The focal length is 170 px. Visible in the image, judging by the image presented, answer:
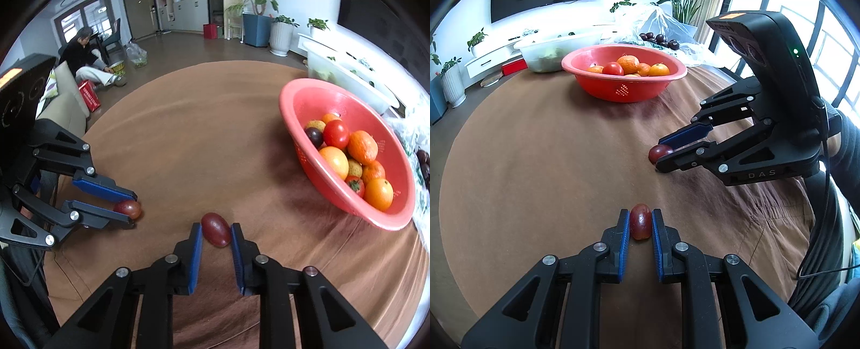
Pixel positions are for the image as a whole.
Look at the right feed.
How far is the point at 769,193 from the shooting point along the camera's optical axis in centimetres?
17.9

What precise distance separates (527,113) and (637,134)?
168 millimetres

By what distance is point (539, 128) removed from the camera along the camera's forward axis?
0.174 meters

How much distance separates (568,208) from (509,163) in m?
0.095

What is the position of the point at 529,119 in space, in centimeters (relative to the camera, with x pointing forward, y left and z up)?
(18.1, 16.0, 7.6)

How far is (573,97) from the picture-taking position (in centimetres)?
21.8

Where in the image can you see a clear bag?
(653, 29)

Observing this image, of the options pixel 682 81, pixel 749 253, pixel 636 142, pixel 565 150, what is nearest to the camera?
pixel 749 253

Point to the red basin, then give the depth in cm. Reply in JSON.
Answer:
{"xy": [623, 88], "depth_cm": 18.5}

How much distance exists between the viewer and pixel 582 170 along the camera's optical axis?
15.3 centimetres

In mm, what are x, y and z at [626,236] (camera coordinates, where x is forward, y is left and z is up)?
(95, 11, -38)

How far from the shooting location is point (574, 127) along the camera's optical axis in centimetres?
18.3

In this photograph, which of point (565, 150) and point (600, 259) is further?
point (565, 150)

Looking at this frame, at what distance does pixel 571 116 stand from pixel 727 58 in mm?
2759

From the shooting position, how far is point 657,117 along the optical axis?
21.7cm

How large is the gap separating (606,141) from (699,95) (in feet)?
0.702

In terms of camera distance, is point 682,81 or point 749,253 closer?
point 749,253

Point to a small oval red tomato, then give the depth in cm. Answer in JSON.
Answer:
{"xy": [640, 221], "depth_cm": 11.5}

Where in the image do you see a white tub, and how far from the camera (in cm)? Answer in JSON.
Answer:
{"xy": [555, 54], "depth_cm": 22.8}

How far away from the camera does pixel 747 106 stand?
12.3 cm

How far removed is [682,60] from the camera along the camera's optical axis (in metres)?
0.320

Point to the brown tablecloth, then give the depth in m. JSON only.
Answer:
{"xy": [537, 166], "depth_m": 0.145}
